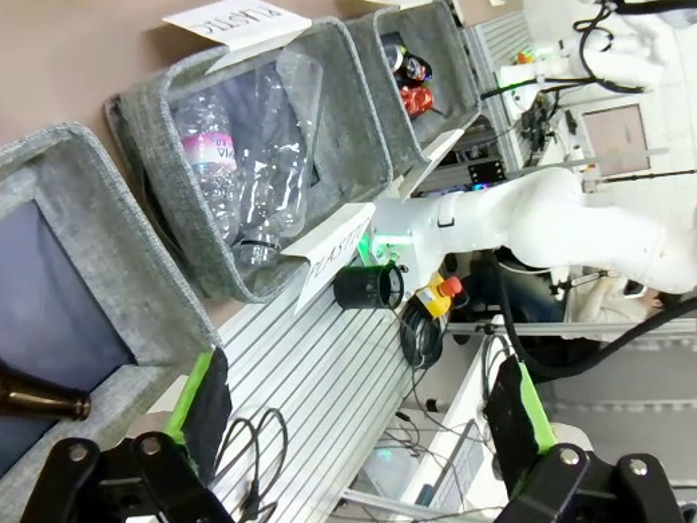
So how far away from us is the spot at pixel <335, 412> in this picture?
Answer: Estimated at 33.8 in.
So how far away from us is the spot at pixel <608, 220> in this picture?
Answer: Estimated at 27.1 in.
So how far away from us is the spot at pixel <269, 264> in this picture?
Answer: Estimated at 18.8 in.
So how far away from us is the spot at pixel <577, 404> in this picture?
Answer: Estimated at 94.5 in.
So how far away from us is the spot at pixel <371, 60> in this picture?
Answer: Estimated at 23.7 in.
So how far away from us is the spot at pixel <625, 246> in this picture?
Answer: Estimated at 26.3 in.
